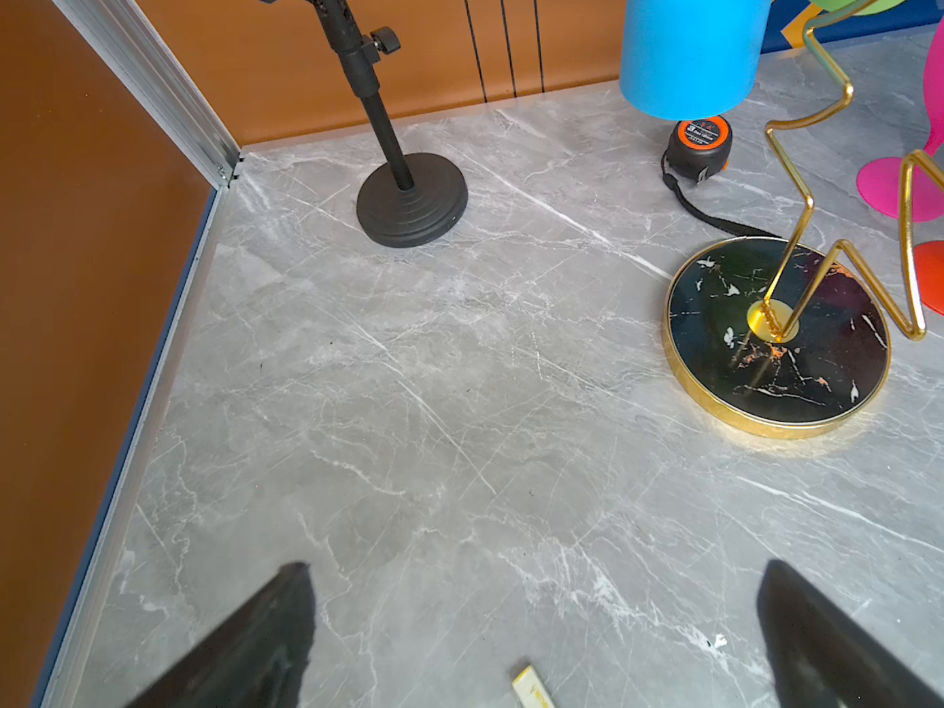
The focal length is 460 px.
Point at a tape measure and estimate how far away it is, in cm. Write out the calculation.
Pixel: (700, 137)
Opposite edges: (665, 155), (731, 145)
Size in the image = sqrt((731 - 665)**2 + (155 - 145)**2) = 67 px
Real size ~ 5.9 cm
Distance = focal length * real size / size in the image = 460 * 5.9 / 67 = 40.5 cm
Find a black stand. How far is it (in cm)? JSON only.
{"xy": [415, 191], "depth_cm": 44.5}
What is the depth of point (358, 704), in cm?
26.7
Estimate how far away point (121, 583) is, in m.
0.313
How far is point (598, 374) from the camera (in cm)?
35.3
